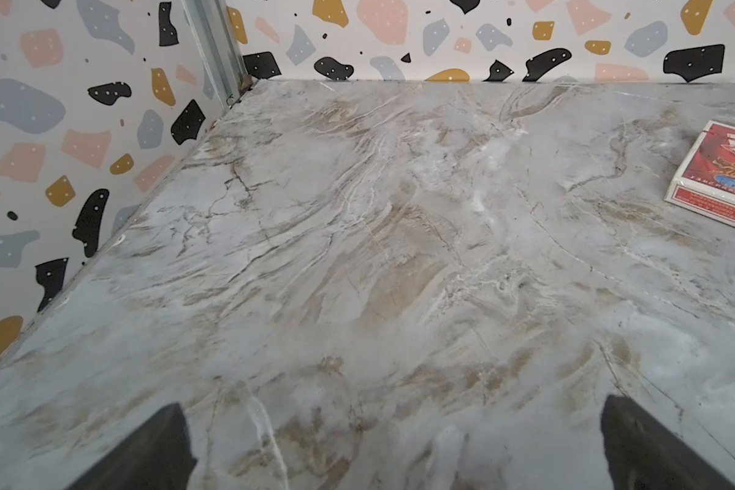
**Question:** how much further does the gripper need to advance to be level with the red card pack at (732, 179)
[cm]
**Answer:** 18 cm

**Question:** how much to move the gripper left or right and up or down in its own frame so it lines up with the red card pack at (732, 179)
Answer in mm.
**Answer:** right 222 mm, down 24 mm

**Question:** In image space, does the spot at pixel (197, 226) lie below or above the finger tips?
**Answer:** above

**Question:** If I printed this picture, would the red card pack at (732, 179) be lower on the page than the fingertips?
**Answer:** no

